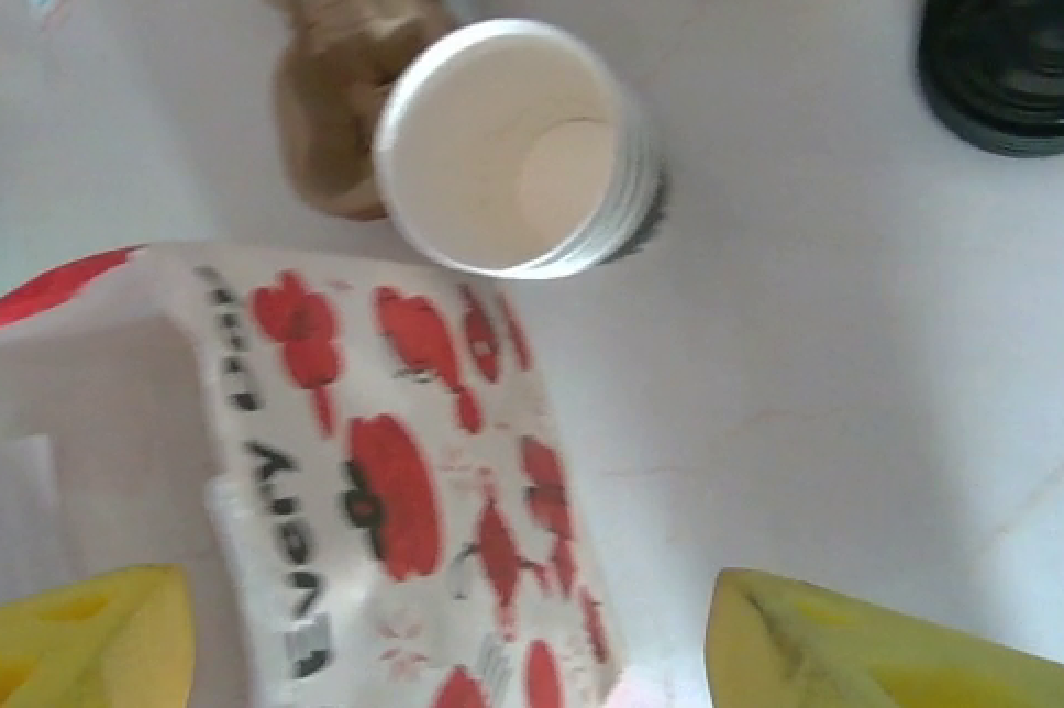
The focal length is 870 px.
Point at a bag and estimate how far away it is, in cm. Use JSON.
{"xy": [377, 498], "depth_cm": 27.1}
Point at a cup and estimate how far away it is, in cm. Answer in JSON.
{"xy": [519, 177], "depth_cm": 40.2}
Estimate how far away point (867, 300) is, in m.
0.389
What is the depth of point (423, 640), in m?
0.266
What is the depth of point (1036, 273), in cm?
36.1
